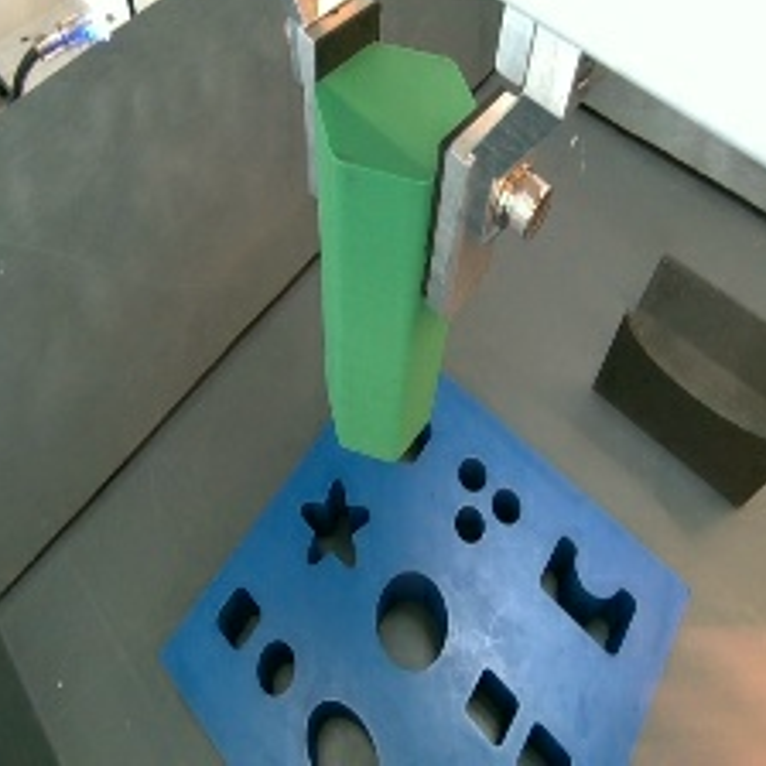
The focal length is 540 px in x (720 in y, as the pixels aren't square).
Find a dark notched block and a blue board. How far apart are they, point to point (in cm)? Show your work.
Dark notched block: pixel (706, 374), depth ≈ 42.9 cm
Blue board: pixel (446, 593), depth ≈ 32.5 cm
Difference in the image plane ≈ 24.6 cm
Depth difference = 42.9 − 32.5 = 10.4 cm
Distance = √(difference in the image plane² + depth difference²) = √(24.6² + 10.4²) = 26.7 cm
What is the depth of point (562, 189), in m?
0.542
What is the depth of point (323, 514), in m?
0.367
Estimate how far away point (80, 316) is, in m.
0.400
